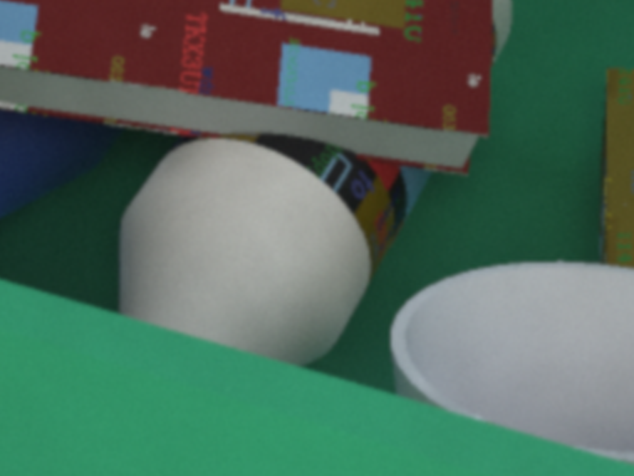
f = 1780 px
For the spot at column 3, row 50 versus the spot at column 43, row 318, closer to the camera is the spot at column 43, row 318.
For the spot at column 375, row 348 versus the spot at column 407, row 385, closer to the camera is the spot at column 407, row 385.
The spot at column 204, row 18 sits 479 millimeters from the camera.
In this image, the depth of the spot at column 377, row 360 is roughly 519 millimeters.
